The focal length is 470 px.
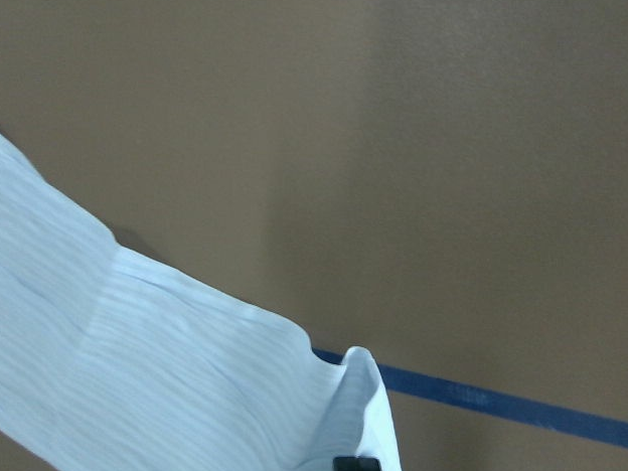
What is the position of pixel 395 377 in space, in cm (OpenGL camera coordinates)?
(3.3, -5.9, -19.2)

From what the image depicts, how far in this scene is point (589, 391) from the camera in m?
0.18

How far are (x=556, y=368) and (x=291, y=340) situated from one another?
0.10 m

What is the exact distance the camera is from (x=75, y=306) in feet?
0.72

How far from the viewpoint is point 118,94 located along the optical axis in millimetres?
214

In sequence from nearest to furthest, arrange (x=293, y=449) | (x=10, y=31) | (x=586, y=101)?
(x=586, y=101), (x=293, y=449), (x=10, y=31)

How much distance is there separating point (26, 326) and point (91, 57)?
0.13 m

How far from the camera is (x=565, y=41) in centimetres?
17.3

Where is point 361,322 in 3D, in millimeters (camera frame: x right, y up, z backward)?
(20, -36, -194)

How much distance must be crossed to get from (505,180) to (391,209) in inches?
1.76

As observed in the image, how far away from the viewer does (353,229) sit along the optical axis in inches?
7.60

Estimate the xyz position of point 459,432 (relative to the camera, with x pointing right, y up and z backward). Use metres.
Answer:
(0.059, -0.079, -0.188)

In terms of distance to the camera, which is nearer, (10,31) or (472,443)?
(472,443)

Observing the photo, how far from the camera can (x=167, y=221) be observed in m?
0.21

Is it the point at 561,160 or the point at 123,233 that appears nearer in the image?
the point at 561,160

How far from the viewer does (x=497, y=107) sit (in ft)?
0.59

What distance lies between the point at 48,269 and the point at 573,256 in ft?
0.76

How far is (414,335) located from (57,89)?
7.82 inches

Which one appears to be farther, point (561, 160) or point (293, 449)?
point (293, 449)

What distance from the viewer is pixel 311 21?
0.19m

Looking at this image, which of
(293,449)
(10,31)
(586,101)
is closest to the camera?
(586,101)

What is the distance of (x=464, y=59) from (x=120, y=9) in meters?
0.15

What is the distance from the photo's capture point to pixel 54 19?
21.9 centimetres
